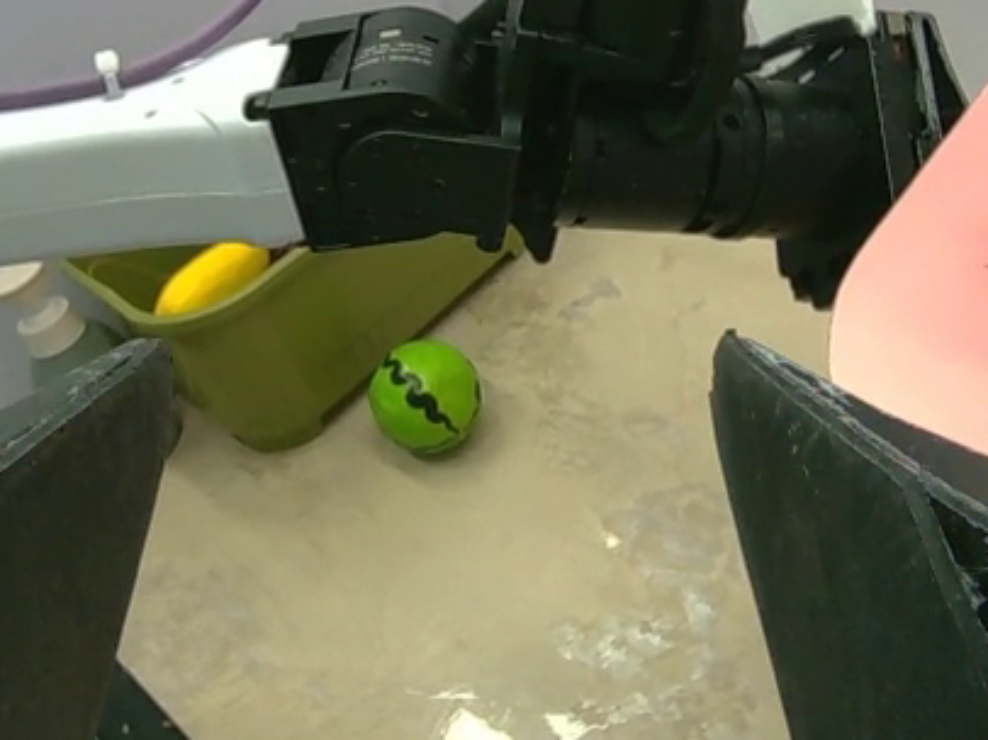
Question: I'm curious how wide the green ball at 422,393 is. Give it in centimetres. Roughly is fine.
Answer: 8 centimetres

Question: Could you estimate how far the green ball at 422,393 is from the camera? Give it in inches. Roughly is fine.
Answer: 27 inches

